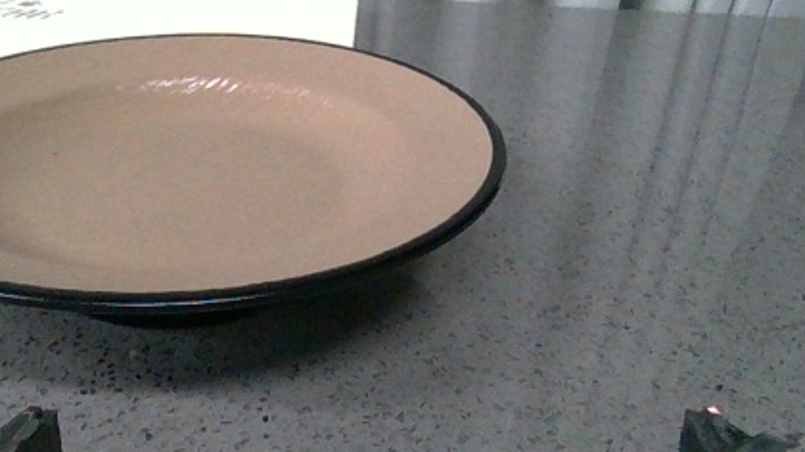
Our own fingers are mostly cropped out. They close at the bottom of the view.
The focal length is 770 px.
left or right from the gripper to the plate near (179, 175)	left
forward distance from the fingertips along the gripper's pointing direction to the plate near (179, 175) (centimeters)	19.8
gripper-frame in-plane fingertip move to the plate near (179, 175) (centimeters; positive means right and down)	[-5.3, 5.0]
